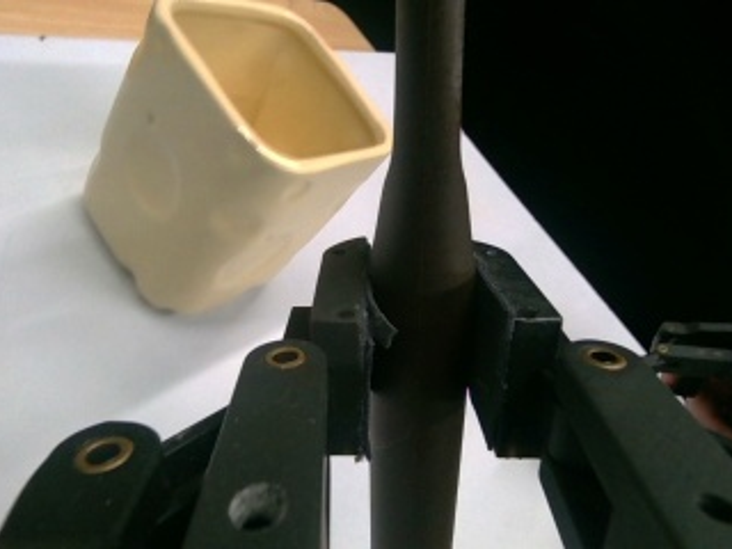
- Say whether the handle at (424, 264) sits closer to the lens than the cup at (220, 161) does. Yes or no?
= yes
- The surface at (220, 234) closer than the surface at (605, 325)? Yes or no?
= yes
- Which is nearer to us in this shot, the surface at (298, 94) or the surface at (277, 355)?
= surface at (277, 355)
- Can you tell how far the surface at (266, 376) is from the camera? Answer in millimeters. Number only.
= 68
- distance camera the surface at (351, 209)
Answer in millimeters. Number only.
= 357
